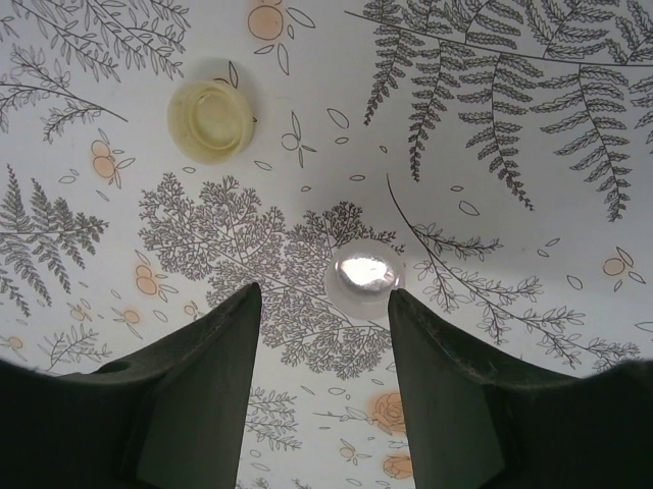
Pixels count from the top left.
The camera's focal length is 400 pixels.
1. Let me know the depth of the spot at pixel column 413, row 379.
approx. 4.1 inches
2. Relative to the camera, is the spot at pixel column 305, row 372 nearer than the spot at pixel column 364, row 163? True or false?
false
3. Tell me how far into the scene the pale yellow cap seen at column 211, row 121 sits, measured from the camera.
approx. 6.1 inches
